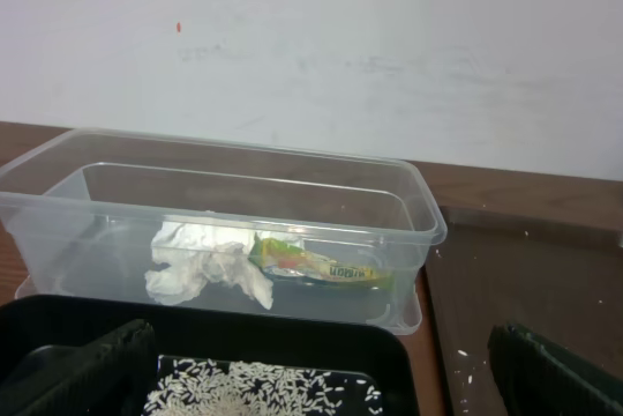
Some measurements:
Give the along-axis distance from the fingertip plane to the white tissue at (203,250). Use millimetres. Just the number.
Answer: 151
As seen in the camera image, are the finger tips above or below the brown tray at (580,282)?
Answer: Below.
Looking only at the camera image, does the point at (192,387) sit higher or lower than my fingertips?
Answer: Lower.
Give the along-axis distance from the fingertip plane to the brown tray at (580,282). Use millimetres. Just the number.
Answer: 244
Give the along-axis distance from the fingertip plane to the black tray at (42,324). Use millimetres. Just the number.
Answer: 122
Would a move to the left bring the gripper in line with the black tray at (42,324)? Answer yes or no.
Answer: Yes.
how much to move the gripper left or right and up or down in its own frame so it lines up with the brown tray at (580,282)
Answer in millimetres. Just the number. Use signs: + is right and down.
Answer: (269, 168)
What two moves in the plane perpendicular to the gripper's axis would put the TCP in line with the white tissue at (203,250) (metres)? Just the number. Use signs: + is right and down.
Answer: (-0.083, 0.069)
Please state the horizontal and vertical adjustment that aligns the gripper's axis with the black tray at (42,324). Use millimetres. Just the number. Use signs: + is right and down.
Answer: (-193, 111)
